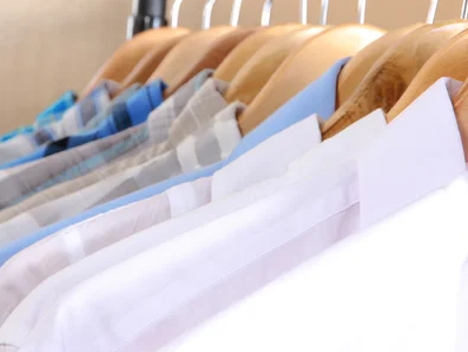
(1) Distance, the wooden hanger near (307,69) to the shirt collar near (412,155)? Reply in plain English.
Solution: Looks like 26.7 centimetres.
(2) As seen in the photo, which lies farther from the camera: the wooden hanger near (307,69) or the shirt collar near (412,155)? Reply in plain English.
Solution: That would be the wooden hanger.
